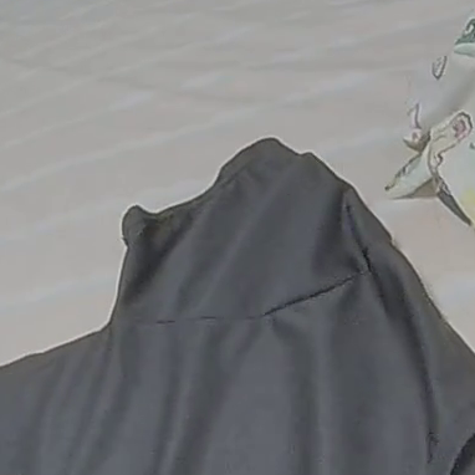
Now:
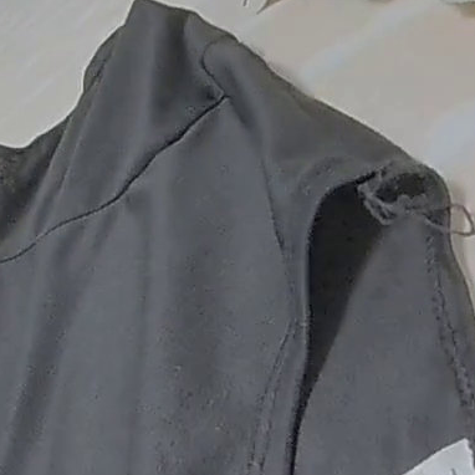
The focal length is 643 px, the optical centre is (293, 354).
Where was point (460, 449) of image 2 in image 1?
out of view
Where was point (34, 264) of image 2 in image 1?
[179, 340]
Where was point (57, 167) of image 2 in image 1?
[195, 252]
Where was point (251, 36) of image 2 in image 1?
[395, 229]
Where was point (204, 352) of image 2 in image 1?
out of view
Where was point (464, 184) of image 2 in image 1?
out of view
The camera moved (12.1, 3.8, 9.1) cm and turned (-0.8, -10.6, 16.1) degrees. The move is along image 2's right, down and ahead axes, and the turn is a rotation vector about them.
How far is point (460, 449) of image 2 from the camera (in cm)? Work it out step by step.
Same point in image 1: out of view, so can't triangulate
Depth: about 13.0 cm
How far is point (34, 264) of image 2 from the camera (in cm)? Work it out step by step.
Same point in image 1: (179, 340)
Lens distortion: too large to triangulate
Depth: about 28.4 cm
